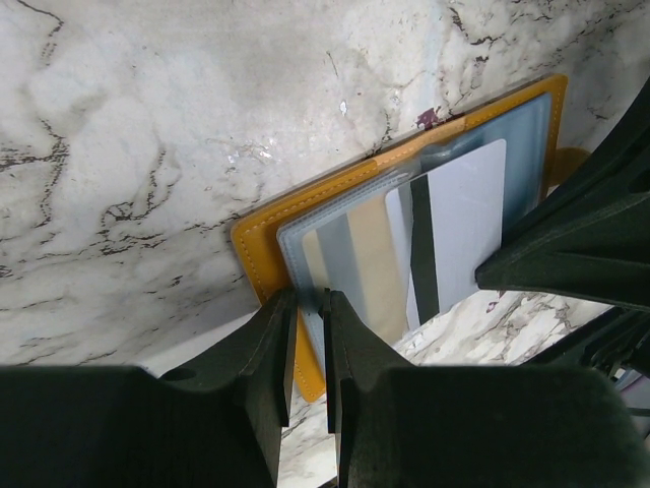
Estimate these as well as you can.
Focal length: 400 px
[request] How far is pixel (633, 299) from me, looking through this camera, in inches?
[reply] 6.6 in or so.
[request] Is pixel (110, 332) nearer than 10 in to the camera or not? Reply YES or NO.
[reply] YES
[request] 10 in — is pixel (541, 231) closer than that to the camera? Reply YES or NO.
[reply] YES
